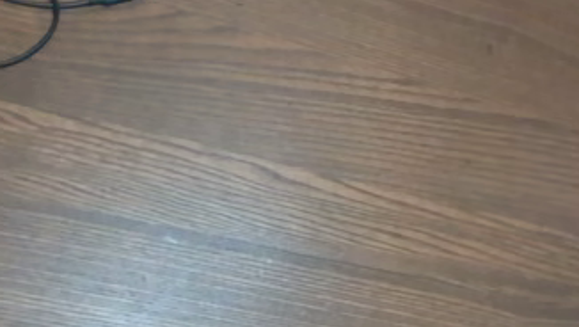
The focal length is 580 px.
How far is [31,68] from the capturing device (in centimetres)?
43.1

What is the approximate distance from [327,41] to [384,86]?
6.8 cm

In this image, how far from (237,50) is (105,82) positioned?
12.1 cm

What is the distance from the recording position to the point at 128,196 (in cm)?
42.6

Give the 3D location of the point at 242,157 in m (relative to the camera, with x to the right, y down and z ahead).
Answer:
(-0.040, -0.005, 0.476)

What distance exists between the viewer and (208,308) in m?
0.42

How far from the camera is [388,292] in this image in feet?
1.59

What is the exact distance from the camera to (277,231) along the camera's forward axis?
46.5 cm

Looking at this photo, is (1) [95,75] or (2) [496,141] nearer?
(1) [95,75]

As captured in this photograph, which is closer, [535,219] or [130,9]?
[130,9]

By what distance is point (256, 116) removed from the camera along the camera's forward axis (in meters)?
0.49

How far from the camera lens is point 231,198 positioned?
45.9cm

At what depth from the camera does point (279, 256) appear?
18.03 inches

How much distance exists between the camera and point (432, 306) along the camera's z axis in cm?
49.9

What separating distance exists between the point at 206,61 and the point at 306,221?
15.9 centimetres

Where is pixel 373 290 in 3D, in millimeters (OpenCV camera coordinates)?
(69, 106, 481)

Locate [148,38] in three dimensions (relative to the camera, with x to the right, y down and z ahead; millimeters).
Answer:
(-118, -104, 481)

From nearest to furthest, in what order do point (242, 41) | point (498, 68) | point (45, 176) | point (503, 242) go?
point (45, 176), point (242, 41), point (503, 242), point (498, 68)

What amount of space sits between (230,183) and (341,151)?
0.11 m

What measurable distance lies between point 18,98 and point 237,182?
7.03 inches

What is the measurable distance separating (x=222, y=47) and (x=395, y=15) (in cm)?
19.3

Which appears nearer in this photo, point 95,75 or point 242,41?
point 95,75

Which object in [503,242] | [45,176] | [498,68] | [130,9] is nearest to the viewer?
[45,176]
